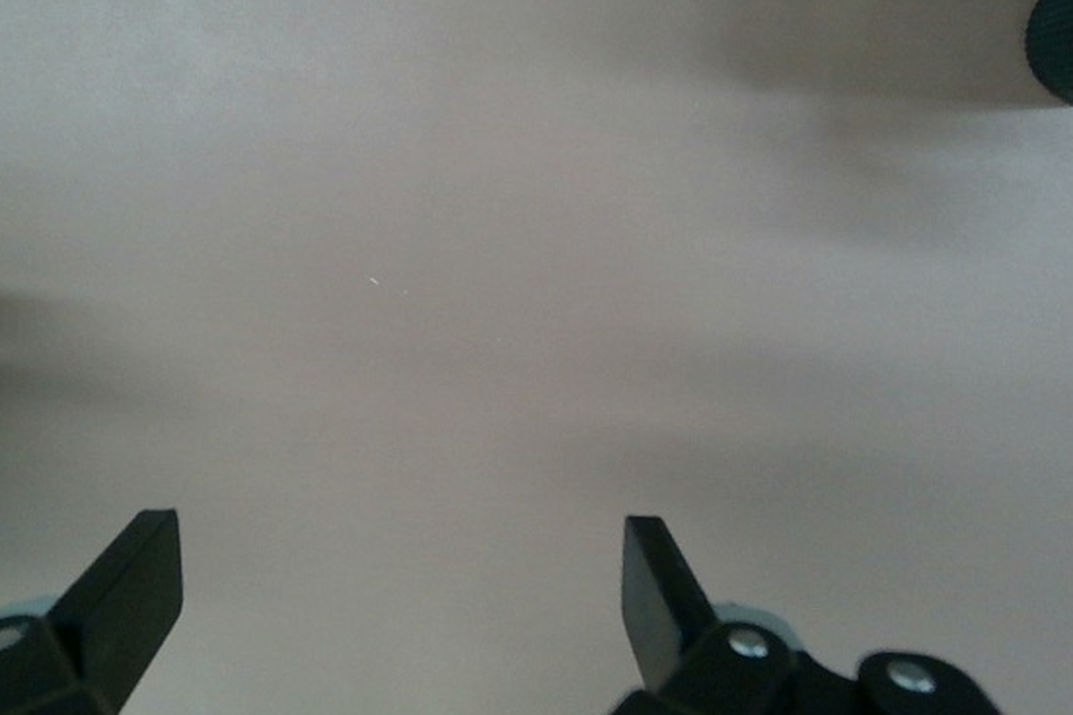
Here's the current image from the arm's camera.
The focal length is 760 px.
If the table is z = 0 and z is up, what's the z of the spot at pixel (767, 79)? Around 0 cm.
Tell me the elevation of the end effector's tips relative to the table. Around 39 cm.
